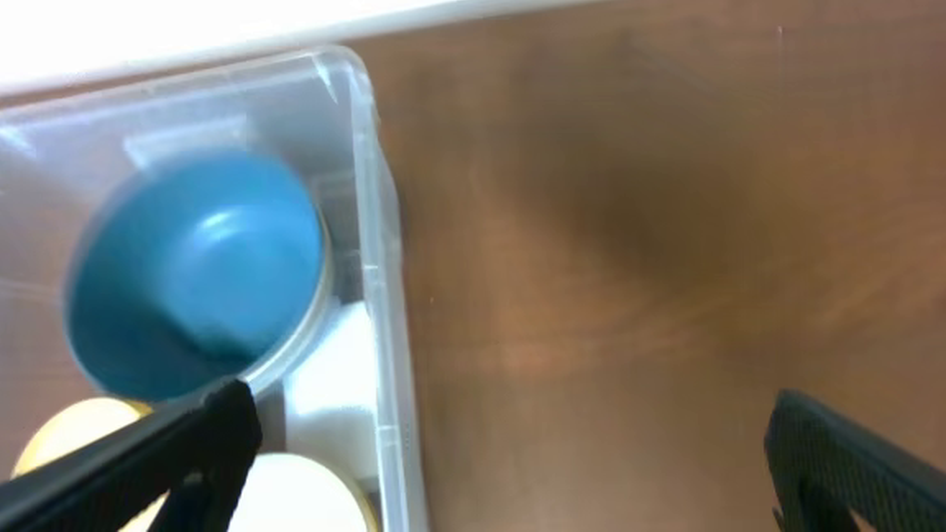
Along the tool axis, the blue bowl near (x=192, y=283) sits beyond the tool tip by 26.5 centimetres.
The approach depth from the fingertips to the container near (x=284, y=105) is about 27.8 centimetres.
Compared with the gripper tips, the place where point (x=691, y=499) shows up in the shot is lower.
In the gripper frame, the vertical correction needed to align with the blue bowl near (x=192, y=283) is 12.3 centimetres down.
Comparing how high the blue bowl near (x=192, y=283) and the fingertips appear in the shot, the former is higher.
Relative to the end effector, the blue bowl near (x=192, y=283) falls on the left.
